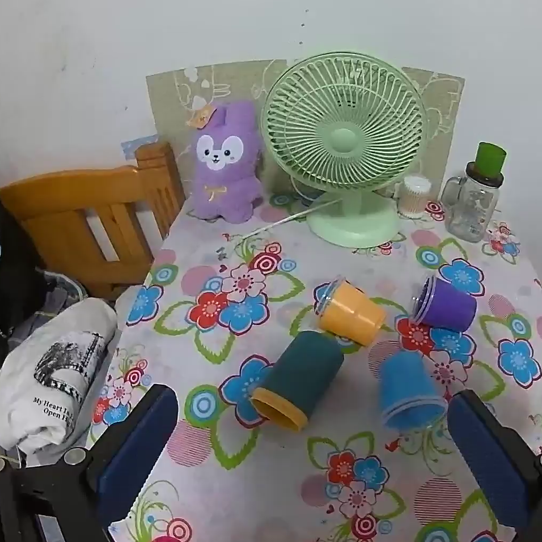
Input: The purple cup @ (441, 305): how wide?
1: 3.9cm
2: 9.4cm
3: 2.5cm
4: 6.0cm
Output: 4
Input: Tell me the distance from the camera to the purple cup @ (441, 305).
1: 39.4cm
2: 68.3cm
3: 118.4cm
4: 22.7cm
Output: 1
Input: If I drew a straight line from the orange cup @ (347, 312) to the blue cup @ (412, 404), how long would it be?
1: 13.8cm
2: 8.9cm
Output: 1
